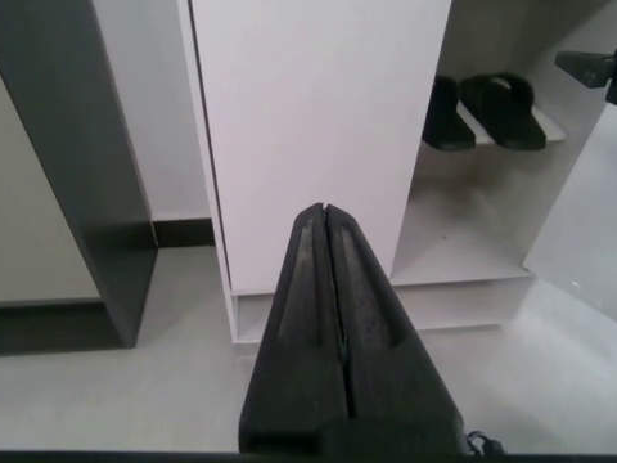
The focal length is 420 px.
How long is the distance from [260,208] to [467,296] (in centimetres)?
38.6

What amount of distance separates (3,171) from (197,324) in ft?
1.170

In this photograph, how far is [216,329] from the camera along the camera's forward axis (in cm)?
65.4

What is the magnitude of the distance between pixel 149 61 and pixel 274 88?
0.299 metres

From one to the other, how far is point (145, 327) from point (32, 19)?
1.457 ft

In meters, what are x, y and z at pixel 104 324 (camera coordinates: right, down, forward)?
(-0.294, 0.135, 0.587)

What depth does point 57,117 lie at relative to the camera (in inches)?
16.70

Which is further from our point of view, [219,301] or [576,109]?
[219,301]

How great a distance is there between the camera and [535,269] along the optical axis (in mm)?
587

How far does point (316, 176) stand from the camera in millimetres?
450

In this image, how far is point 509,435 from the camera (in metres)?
0.556

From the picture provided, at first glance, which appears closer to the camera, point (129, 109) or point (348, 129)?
point (348, 129)

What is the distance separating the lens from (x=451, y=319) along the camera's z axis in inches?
25.93

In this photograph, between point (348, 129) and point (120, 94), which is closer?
point (348, 129)

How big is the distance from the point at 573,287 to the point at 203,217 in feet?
1.949

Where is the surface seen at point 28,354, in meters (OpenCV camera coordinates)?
(-0.420, 0.184, 0.602)

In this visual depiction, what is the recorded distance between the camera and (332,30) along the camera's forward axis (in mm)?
356

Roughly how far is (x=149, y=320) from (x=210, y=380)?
151 mm

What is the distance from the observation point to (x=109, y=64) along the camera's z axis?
578mm

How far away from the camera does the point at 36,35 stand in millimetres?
389

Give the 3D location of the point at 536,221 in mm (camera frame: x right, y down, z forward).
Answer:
(307, -13, 575)
